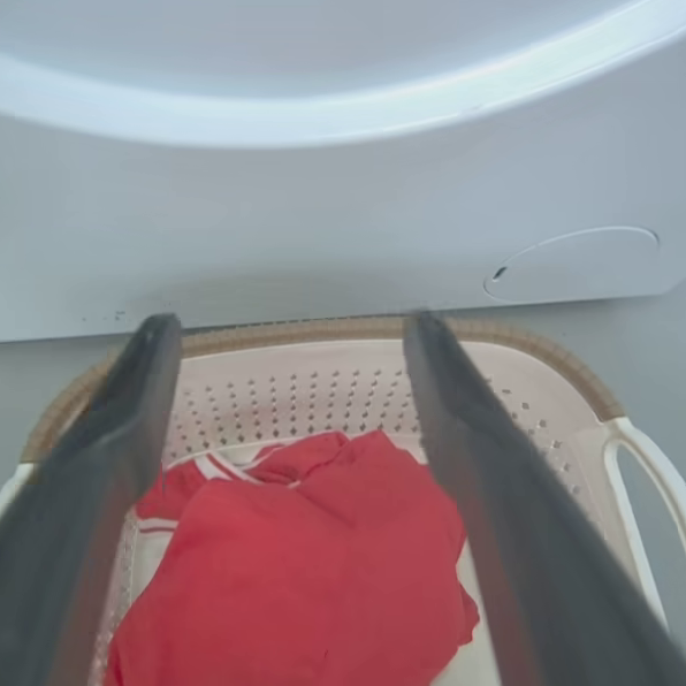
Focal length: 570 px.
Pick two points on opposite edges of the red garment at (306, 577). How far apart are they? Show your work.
Actual span ≈ 17.3 cm
Edges: (153, 577), (456, 577)
Span in pixels = 456 - 153 = 303 px
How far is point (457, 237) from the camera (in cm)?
34.5
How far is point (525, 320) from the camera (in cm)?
46.7
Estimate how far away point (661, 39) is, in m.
0.220
